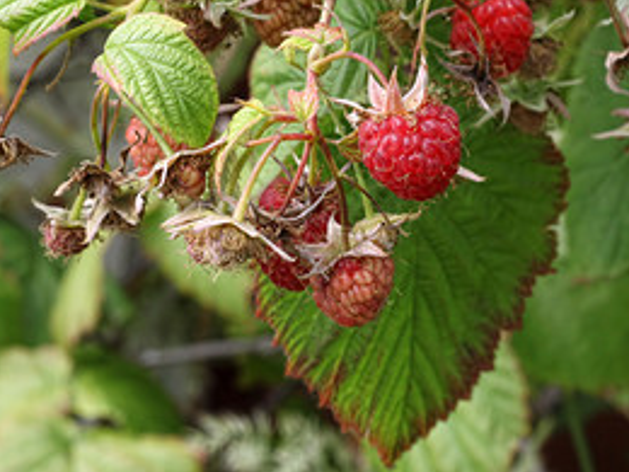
Tell me the distance from the viewpoint to the green leaf seen at (434, 298).
=> 16.0 in
How wide is the dark red raspberry seen at (412, 148) from the gripper's point of view?
=> 0.7 in
What length does the ripe red raspberry seen at (296, 228) have?
=> 0.8 in
